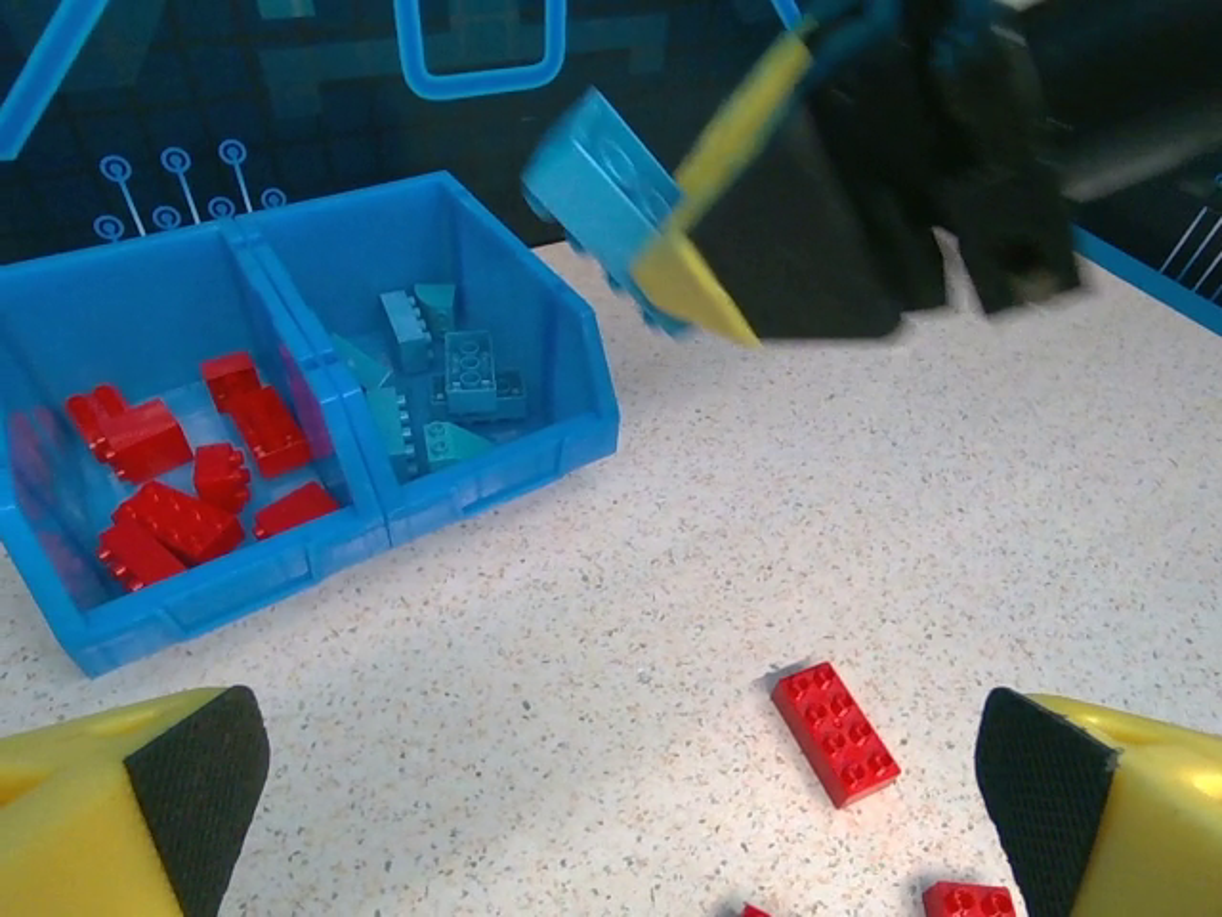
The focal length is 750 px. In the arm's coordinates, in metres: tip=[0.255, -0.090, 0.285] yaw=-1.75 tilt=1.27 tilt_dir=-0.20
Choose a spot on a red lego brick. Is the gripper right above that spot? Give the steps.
Red lego brick: pixel (846, 753)
Where the gripper would land: below the picture
Gap right in the picture ~ 0.130 m
Gap up in the picture ~ 0.115 m
Picture right, in the arm's axes = (cos(yaw), sin(yaw)) = (cos(-1.75), sin(-1.75)) = (-0.178, -0.984)
Picture up, in the arm's axes = (-sin(yaw), cos(yaw)) = (0.984, -0.178)
Move = gap right * picture right + gap up * picture up = 0.130 * (-0.178, -0.984) + 0.115 * (0.984, -0.178) = (0.090, -0.148) m
Goal = tip + move = (0.255, -0.090) + (0.090, -0.148) = (0.345, -0.238) m
Distance to move = sqrt(0.090**2 + (-0.148)**2) = 0.173 m
Lined up (within 0.02 m)? 0.173 >= 0.02, so no
